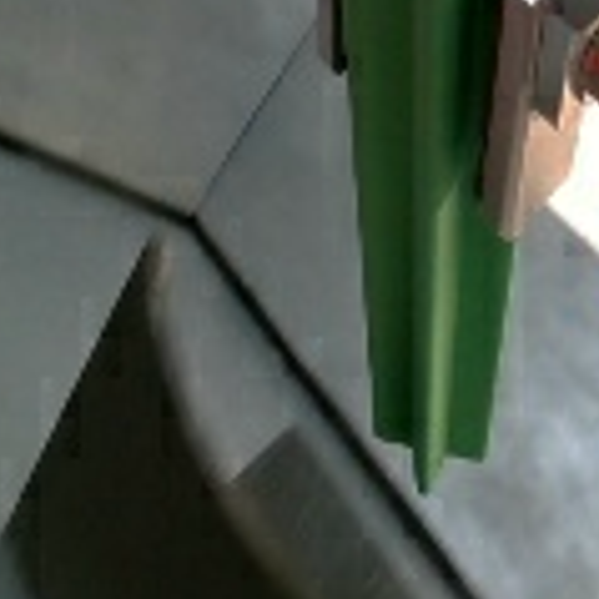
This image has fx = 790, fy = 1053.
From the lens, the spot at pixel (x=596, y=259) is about 19.4 in away.
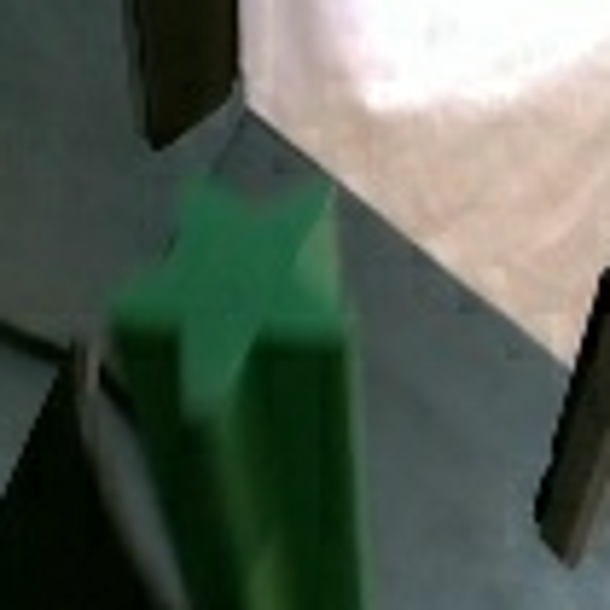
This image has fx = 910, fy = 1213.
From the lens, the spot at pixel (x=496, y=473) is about 18.0 in away.
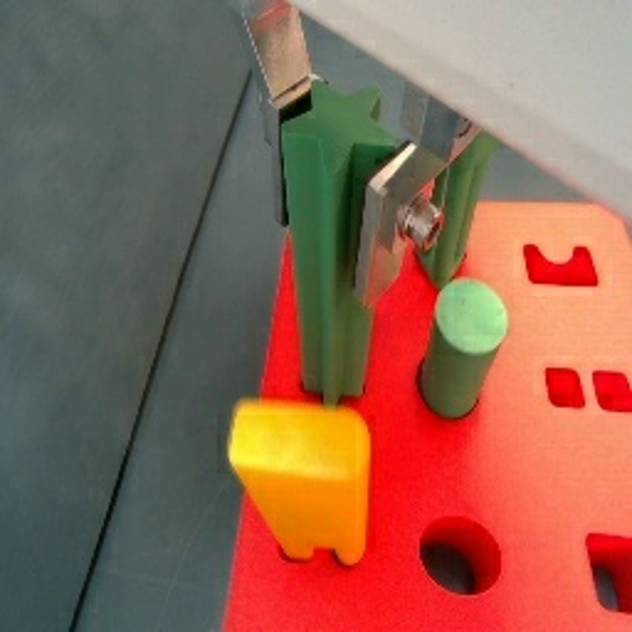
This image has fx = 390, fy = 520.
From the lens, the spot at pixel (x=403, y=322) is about 9.4 in away.
